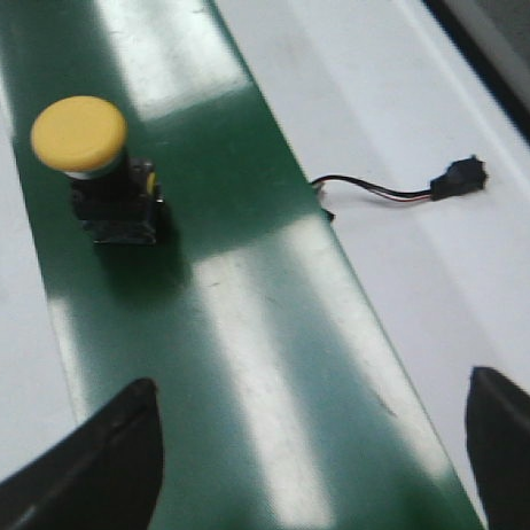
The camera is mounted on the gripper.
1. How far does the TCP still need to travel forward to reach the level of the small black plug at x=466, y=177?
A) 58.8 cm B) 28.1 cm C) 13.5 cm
B) 28.1 cm
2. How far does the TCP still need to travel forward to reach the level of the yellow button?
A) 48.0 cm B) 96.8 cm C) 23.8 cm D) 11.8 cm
D) 11.8 cm
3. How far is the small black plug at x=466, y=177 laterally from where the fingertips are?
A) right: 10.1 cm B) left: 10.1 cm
A) right: 10.1 cm
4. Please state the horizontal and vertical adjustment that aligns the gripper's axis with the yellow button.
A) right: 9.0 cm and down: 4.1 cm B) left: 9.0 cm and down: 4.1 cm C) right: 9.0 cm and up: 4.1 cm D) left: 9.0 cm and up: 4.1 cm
D) left: 9.0 cm and up: 4.1 cm
